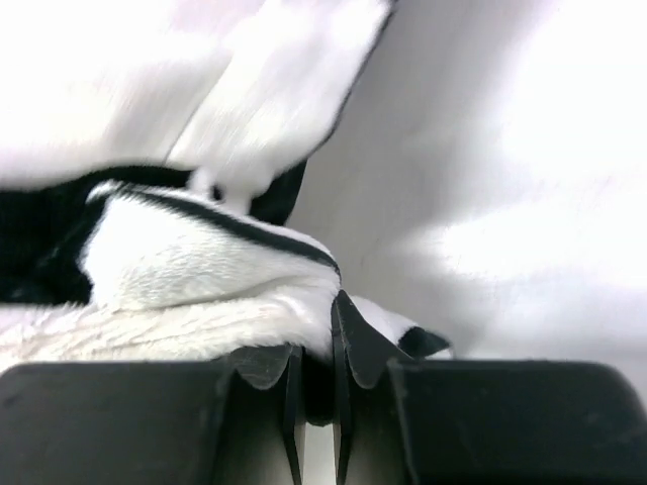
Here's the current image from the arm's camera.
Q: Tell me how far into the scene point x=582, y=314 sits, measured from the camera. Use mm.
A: Somewhere near 188 millimetres.
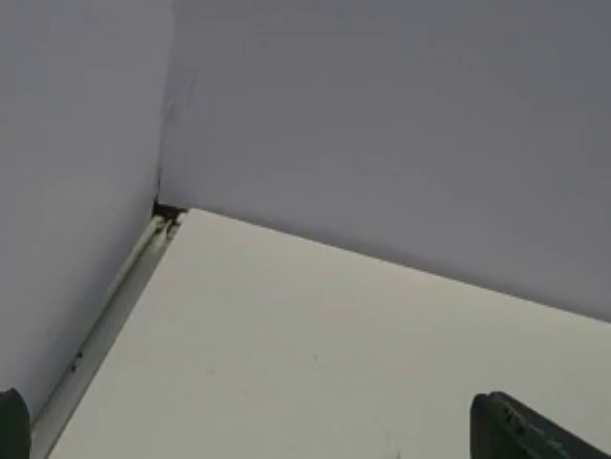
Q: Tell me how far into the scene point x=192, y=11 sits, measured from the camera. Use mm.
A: Somewhere near 877 millimetres.
